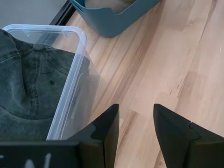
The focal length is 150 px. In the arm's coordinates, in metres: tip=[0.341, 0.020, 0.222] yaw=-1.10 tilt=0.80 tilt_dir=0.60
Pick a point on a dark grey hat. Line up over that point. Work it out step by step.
Dark grey hat: pixel (15, 79)
Spot straight below the gripper: (144, 141)
Gap right in the image ≈ -0.179 m
Gap up in the image ≈ 0.073 m
Image right, in the arm's axes = (cos(yaw), sin(yaw)) = (cos(-1.10), sin(-1.10)) = (0.454, -0.891)
Image up, in the arm's axes = (-sin(yaw), cos(yaw)) = (0.891, 0.454)
Move = gap right × image right + gap up × image up = -0.179 × (0.454, -0.891) + 0.073 × (0.891, 0.454) = (-0.016, 0.193) m
New position = tip + move = (0.341, 0.020) + (-0.016, 0.193) = (0.325, 0.213) m
Distance to move = √((-0.016)² + 0.193²) = 0.194 m
Lined up before moving (within 0.02 m)? 0.194 ≥ 0.02, so no
